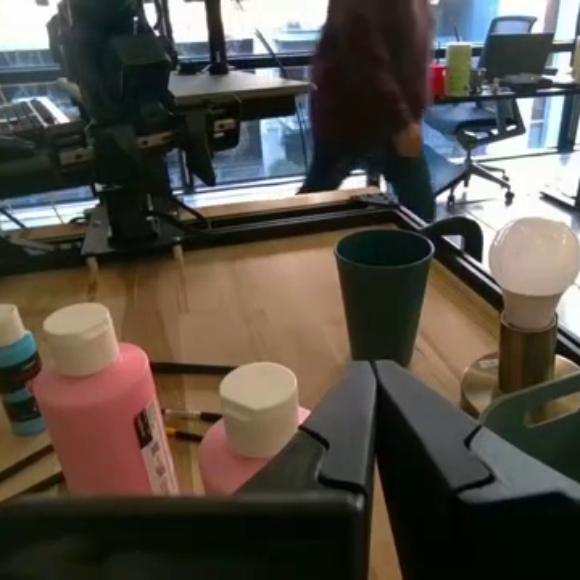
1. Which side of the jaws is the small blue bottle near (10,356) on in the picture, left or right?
left
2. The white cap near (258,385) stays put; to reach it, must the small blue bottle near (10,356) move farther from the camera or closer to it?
closer
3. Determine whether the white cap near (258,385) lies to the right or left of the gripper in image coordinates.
left
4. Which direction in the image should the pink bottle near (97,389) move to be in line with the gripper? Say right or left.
right
